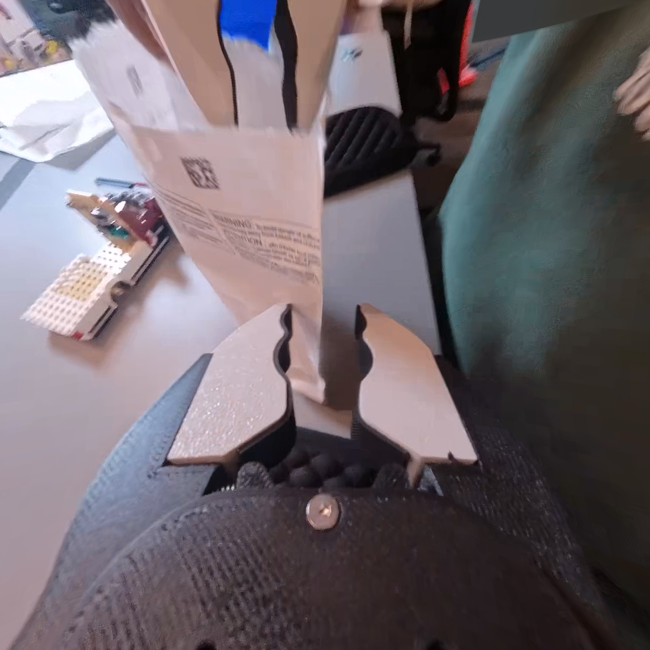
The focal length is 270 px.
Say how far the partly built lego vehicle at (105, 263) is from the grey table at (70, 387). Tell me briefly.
12cm or so.
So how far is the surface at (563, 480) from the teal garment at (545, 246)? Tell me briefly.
Best guess: 12cm.
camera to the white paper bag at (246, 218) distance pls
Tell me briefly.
I'd say 11cm.
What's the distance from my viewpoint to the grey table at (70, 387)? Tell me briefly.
About 24cm from the camera.
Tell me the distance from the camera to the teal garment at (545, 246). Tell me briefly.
Approximately 15cm.
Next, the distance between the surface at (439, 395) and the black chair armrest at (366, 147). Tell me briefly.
Around 32cm, point to point.
